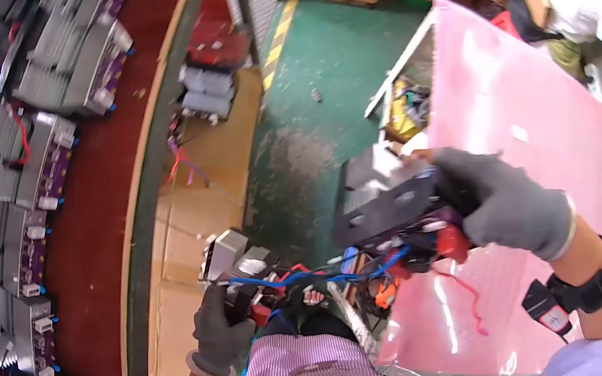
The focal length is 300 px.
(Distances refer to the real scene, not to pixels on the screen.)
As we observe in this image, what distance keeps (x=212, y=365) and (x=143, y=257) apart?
0.157 metres

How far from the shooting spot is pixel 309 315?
1119 millimetres

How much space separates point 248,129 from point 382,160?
489 millimetres

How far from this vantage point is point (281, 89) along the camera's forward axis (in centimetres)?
131.6

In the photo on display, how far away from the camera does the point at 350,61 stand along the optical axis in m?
1.321

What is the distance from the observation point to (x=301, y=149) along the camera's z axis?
4.235ft

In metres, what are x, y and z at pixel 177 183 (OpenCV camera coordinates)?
(-0.288, -0.014, 0.668)

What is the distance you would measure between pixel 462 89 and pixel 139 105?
532 millimetres

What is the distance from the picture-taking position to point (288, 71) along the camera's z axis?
1.317 metres

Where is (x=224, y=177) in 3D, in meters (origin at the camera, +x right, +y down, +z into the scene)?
(-0.172, -0.026, 0.669)

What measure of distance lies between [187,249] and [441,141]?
58.2 centimetres

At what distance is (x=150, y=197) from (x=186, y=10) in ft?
0.814

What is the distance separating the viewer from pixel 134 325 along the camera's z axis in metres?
0.279

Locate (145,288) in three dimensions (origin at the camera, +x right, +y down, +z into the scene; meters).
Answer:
(-0.182, 0.116, 0.305)

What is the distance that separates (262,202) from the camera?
124.0cm

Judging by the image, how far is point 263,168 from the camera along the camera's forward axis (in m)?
1.263

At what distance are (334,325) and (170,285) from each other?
2.069 ft

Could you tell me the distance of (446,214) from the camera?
211mm
